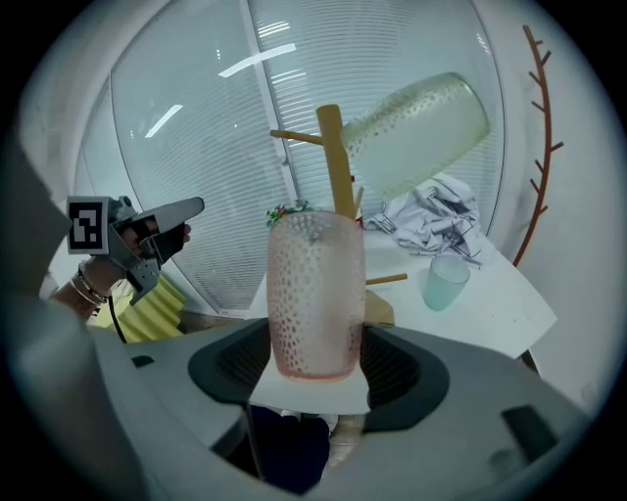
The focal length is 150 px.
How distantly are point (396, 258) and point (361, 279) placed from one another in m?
0.384

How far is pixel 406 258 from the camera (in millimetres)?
393

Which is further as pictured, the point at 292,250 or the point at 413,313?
the point at 413,313

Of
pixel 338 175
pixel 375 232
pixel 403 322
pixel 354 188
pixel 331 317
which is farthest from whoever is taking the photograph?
pixel 375 232

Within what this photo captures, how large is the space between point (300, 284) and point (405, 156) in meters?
0.103

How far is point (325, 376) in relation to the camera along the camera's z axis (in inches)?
2.75

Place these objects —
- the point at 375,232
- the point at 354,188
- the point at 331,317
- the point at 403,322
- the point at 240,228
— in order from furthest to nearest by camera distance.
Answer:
the point at 240,228, the point at 375,232, the point at 354,188, the point at 403,322, the point at 331,317

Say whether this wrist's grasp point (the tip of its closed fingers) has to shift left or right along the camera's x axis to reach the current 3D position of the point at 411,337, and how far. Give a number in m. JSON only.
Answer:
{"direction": "right", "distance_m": 0.053}

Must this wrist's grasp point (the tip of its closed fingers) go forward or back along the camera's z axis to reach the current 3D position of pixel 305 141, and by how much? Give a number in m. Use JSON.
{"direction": "forward", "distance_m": 0.023}

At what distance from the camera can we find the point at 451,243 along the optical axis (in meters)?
0.350

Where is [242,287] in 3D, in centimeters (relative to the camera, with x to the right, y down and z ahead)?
(-49.9, 27.8, 94.8)

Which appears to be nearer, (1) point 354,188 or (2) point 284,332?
(2) point 284,332

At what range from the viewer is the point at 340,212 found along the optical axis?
152mm

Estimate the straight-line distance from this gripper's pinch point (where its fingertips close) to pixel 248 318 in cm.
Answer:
30.6

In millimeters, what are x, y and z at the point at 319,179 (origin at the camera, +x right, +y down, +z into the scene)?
(21, -263, 542)

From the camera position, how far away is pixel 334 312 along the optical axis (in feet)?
0.243

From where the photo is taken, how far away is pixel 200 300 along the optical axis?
115.4 centimetres

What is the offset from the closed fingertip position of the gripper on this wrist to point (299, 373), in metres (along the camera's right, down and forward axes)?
(-0.002, 0.022, -0.035)

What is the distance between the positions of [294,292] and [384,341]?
53mm

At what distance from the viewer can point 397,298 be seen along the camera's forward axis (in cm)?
29.6

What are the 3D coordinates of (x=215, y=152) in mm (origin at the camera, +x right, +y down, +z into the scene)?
(-413, -397, 483)

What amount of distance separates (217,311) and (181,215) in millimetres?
1442

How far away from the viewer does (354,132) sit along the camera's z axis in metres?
0.090

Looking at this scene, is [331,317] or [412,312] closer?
[331,317]

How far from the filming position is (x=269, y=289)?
0.284ft

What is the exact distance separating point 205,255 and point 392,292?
101.1 cm

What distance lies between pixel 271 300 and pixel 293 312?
0.017 meters
